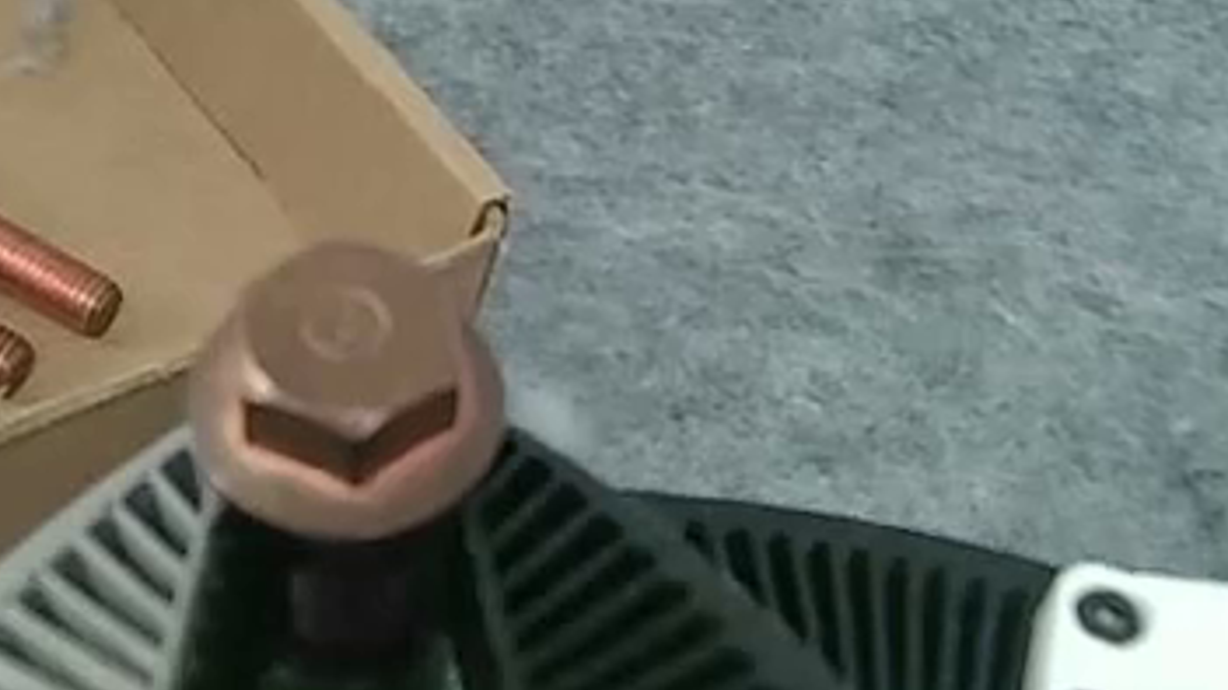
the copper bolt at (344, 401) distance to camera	4.0 inches
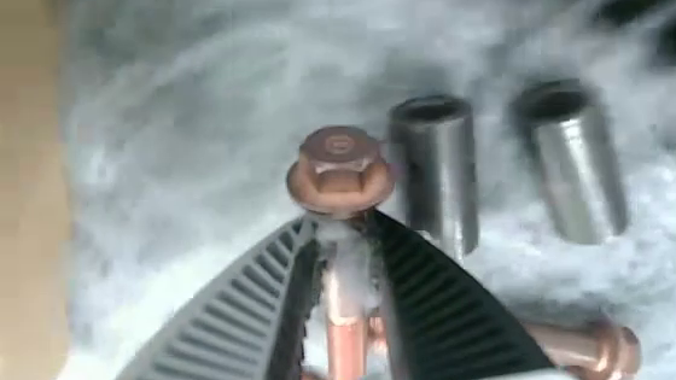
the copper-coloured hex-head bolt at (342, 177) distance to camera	4.2 inches
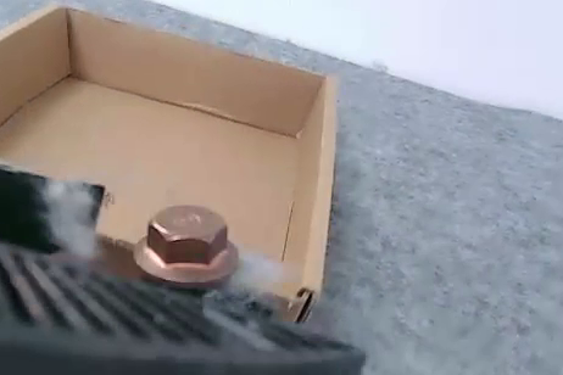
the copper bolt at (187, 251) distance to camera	6.2 inches
